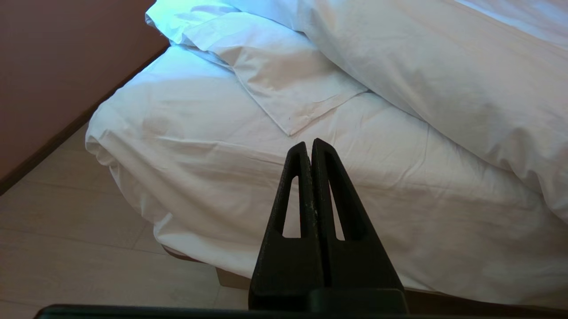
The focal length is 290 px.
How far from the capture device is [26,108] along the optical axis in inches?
42.91

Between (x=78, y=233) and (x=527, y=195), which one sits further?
(x=78, y=233)

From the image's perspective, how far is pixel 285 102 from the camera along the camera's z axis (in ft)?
1.512

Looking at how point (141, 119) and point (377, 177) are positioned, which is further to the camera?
point (141, 119)

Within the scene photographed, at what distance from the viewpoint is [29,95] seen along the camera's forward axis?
1.096 m

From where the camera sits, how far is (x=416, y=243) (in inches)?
18.29

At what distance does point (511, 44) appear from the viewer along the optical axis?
383mm

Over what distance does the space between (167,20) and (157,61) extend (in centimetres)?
17.1

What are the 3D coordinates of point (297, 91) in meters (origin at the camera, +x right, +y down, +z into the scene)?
(0.019, -0.121, 0.486)

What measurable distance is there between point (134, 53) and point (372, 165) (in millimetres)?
1727

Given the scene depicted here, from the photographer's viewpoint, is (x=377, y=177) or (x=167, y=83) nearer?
(x=377, y=177)

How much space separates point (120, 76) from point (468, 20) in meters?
1.675

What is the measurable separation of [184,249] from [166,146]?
213mm

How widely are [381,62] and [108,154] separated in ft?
1.539

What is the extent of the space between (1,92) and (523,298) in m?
1.550

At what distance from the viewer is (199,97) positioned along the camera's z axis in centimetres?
48.8

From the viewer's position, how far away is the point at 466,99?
1.223 ft

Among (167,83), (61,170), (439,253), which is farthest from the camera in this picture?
(61,170)

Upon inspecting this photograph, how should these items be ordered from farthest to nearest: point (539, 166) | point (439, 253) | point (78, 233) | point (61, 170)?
point (61, 170) → point (78, 233) → point (439, 253) → point (539, 166)

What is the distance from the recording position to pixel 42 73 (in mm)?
1133

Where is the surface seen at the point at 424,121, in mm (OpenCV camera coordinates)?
(210, -64, 440)

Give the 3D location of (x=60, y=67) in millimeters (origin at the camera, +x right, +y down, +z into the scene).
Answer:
(-953, -403, 1209)

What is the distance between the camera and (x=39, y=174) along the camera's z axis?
3.630ft
